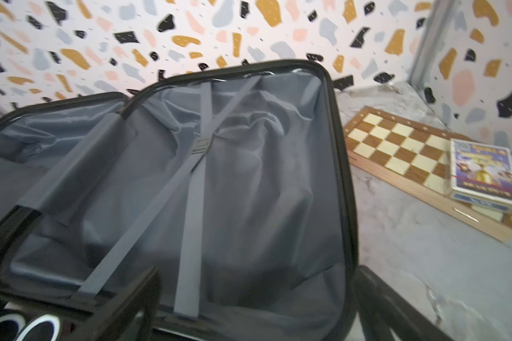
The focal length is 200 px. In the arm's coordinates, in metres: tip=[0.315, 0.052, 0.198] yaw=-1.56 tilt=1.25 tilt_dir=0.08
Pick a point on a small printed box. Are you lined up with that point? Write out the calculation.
Small printed box: pixel (482, 181)
Where the gripper would land if it went straight down: (280, 313)
Gap right in the image ≈ 0.247 m
Gap up in the image ≈ 0.123 m
Image right, in the arm's axes = (cos(yaw), sin(yaw)) = (cos(-1.56), sin(-1.56)) = (0.011, -1.000)
Image up, in the arm's axes = (-sin(yaw), cos(yaw)) = (1.000, 0.011)
Move = gap right × image right + gap up × image up = 0.247 × (0.011, -1.000) + 0.123 × (1.000, 0.011) = (0.126, -0.246) m
New position = tip + move = (0.315, 0.052) + (0.126, -0.246) = (0.441, -0.194) m
Length of the move = √(0.126² + (-0.246)²) = 0.276 m
Lined up (within 0.02 m)? 0.276 ≥ 0.02, so no
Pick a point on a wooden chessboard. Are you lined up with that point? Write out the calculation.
Wooden chessboard: pixel (399, 149)
Where the gripper would land if it went straight down: (280, 313)
Gap right in the image ≈ 0.194 m
Gap up in the image ≈ 0.203 m
Image right, in the arm's axes = (cos(yaw), sin(yaw)) = (cos(-1.56), sin(-1.56)) = (0.011, -1.000)
Image up, in the arm's axes = (-sin(yaw), cos(yaw)) = (1.000, 0.011)
Move = gap right × image right + gap up × image up = 0.194 × (0.011, -1.000) + 0.203 × (1.000, 0.011) = (0.205, -0.192) m
New position = tip + move = (0.315, 0.052) + (0.205, -0.192) = (0.520, -0.140) m
Length of the move = √(0.205² + (-0.192)²) = 0.281 m
Lined up (within 0.02 m)? 0.281 ≥ 0.02, so no
